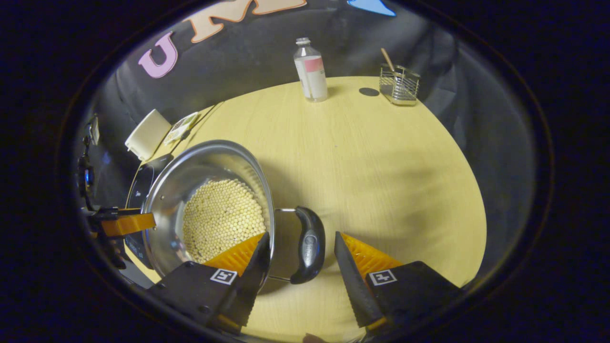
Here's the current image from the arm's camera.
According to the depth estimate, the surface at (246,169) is 0.192 metres from the camera.
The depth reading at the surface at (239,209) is 0.221 metres.
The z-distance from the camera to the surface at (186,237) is 0.201 metres.
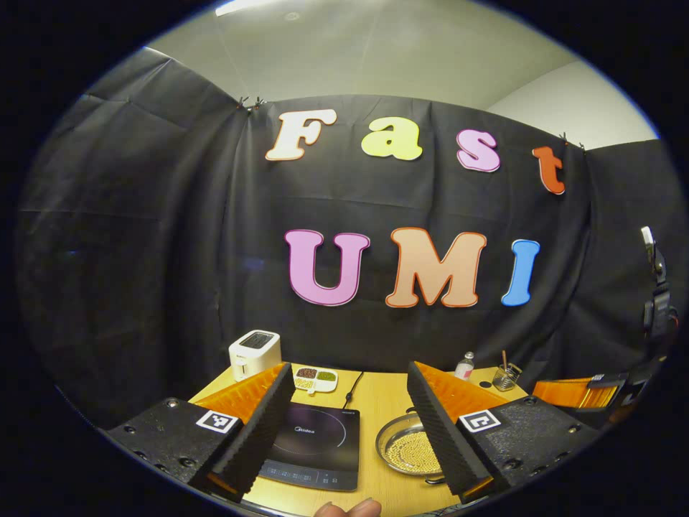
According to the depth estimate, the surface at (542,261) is 0.654 metres from the camera.
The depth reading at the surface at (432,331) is 0.733 metres.
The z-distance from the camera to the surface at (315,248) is 0.764 metres.
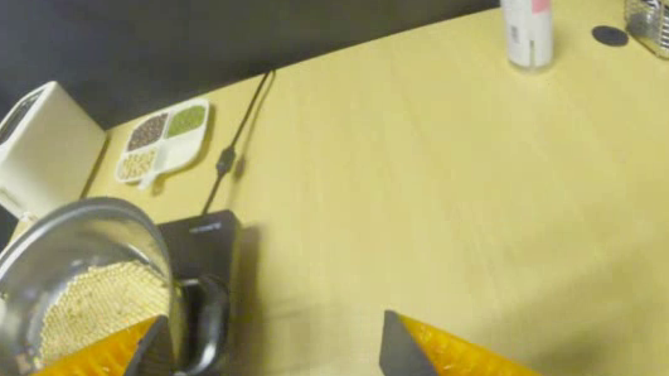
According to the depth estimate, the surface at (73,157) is 0.527 metres from the camera.
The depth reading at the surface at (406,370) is 0.122 metres.
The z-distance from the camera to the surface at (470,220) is 0.352 metres.
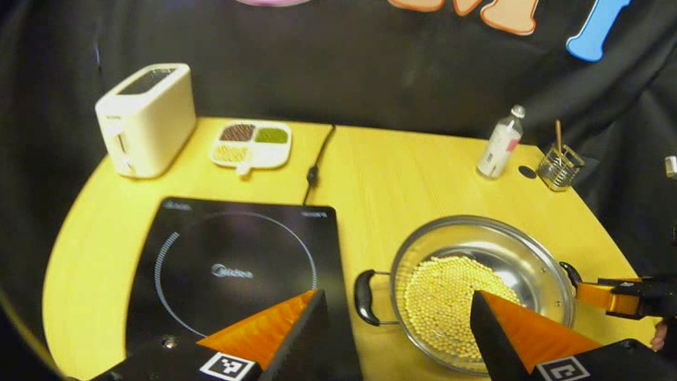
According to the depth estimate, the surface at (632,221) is 0.578 metres from the camera.
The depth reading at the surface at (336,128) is 0.643 metres.
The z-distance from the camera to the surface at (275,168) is 0.519 metres.
